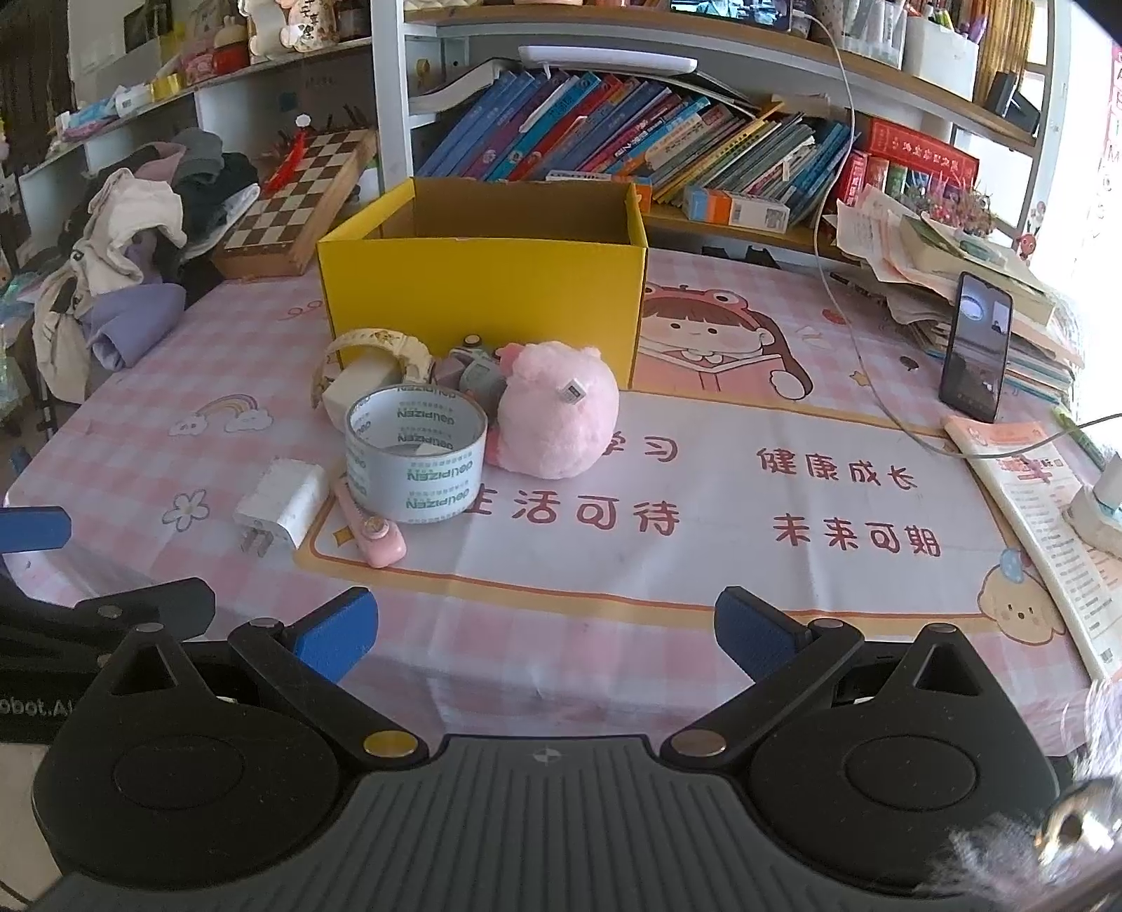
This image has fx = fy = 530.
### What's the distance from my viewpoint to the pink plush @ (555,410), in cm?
28.3 cm

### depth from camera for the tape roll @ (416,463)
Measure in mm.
261 mm

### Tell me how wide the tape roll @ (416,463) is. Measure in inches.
3.0 in

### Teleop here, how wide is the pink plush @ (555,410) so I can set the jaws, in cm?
6.9 cm

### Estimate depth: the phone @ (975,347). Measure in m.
0.395 m

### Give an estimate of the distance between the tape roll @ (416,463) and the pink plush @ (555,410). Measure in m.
0.079 m

